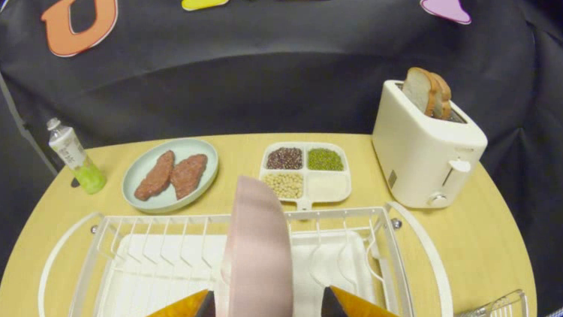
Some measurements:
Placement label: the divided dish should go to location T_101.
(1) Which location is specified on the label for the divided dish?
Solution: The label specifies location T_101.
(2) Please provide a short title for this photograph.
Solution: Tabletop with Food and Kitchen Items
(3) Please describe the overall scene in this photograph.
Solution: A light wooden table holds a white toaster with bread, a pale plate with two brown pieces that resemble meat, a divided white dish and a bottle with green contents. A white rack stands in the foreground, with a pinkish object in front of it. Dark sheeting hangs behind the table, with colourful shapes along the top.
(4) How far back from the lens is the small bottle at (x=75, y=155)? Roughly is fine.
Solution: around 36 cm
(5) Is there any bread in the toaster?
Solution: Yes, there is.
